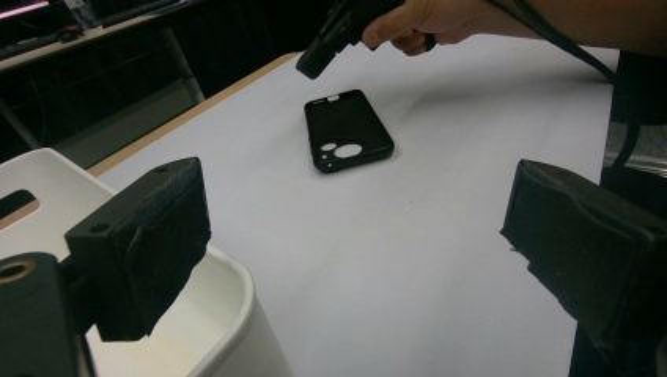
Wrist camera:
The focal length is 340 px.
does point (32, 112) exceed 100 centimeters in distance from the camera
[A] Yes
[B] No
[A]
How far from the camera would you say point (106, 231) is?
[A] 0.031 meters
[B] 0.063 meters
[B]
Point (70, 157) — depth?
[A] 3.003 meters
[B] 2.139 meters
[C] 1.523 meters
[C]
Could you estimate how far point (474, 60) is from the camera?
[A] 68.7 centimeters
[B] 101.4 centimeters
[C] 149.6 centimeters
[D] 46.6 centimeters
[D]
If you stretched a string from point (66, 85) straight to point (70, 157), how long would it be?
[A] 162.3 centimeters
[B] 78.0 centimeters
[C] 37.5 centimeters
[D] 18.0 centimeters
[C]
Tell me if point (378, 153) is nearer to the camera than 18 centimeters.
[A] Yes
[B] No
[B]
